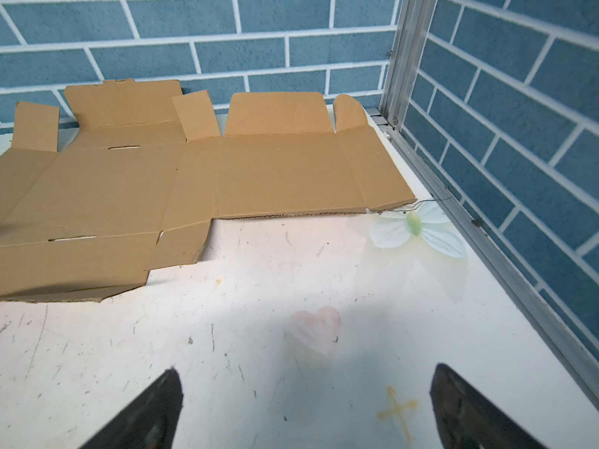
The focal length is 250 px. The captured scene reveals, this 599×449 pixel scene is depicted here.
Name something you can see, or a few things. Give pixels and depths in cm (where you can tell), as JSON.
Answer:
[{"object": "metal rail", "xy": [520, 291]}, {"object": "paper box", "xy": [170, 186], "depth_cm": 28.7}]

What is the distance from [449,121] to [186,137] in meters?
0.353

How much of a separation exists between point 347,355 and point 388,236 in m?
0.112

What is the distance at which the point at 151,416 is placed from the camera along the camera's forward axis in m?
0.073

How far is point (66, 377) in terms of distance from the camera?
0.162m

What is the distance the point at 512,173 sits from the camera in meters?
0.263

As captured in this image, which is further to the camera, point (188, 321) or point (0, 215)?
point (0, 215)

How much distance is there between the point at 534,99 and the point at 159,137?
42.9 cm

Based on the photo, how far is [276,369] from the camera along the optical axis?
0.164 metres

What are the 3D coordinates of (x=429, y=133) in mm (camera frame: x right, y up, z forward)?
(195, 127, 382)

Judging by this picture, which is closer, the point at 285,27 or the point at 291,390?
the point at 291,390

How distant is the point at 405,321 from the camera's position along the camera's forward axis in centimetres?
18.5

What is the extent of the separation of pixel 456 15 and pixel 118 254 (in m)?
0.443

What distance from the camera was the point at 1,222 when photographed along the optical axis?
0.252 meters

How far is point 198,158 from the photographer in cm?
32.1

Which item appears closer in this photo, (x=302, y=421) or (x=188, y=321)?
(x=302, y=421)

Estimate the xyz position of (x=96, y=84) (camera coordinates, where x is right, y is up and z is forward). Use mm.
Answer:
(-266, 171, 343)

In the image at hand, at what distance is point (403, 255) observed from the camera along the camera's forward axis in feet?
0.736
